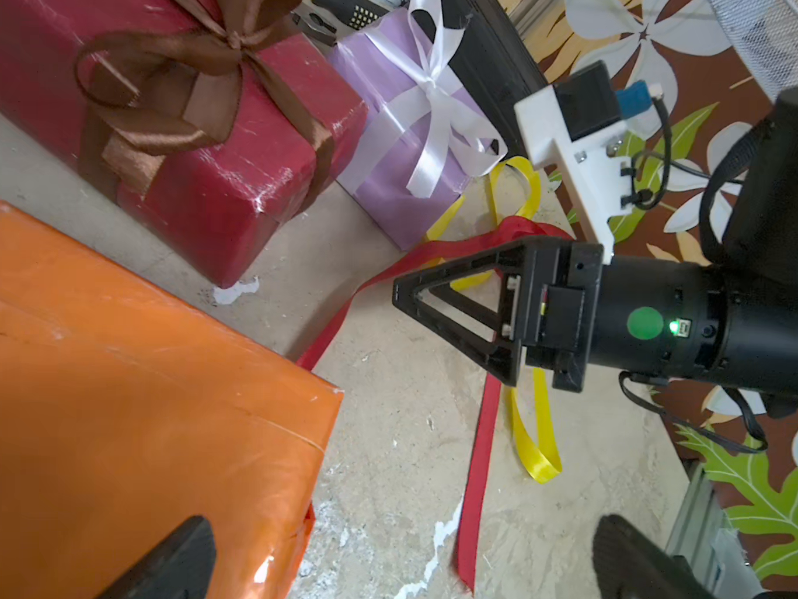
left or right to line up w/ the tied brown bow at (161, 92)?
Pretty sure it's left.
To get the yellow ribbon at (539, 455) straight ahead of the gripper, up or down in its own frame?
The gripper should go down.
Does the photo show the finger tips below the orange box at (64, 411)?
Yes.
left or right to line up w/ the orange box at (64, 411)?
Pretty sure it's left.
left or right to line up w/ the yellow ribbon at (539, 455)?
Pretty sure it's right.
